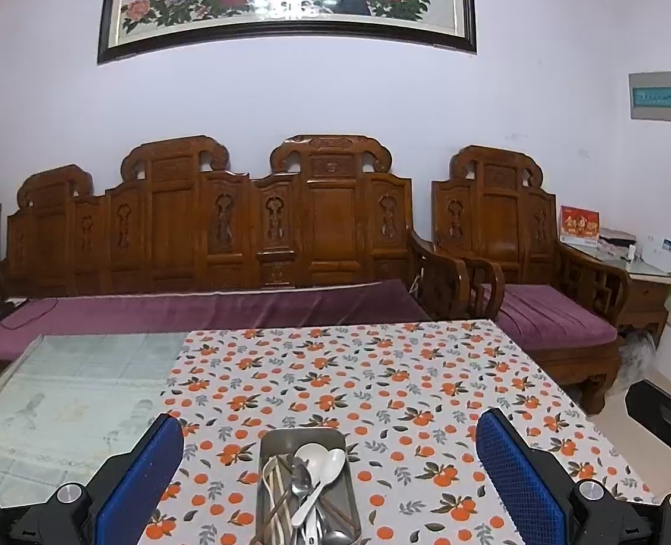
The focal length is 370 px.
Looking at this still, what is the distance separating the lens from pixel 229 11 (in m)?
1.310

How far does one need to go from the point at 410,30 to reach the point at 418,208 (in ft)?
2.861

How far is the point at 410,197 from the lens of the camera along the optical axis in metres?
1.591

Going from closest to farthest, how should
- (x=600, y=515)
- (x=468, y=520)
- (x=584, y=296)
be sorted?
1. (x=600, y=515)
2. (x=468, y=520)
3. (x=584, y=296)

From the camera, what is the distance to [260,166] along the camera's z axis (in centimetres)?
154.2

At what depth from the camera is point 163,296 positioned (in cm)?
141.9

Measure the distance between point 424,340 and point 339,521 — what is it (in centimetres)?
55.6

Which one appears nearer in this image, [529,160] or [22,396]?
[22,396]

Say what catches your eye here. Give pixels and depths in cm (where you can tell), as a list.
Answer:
- glass-topped table [64,413]
- orange-patterned tablecloth [391,384]: 70.2 cm

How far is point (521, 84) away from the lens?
1.520m

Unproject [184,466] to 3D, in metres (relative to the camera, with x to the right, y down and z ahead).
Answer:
(-0.235, 0.293, 0.471)

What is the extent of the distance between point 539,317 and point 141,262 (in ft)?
5.460

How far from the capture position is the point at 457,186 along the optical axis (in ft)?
5.254

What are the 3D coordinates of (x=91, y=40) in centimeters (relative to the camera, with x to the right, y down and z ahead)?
(-119.5, -121.2, 125.1)

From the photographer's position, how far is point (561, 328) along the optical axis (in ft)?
3.675

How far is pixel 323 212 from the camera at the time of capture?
155.5cm

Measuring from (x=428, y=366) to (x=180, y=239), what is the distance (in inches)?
47.26
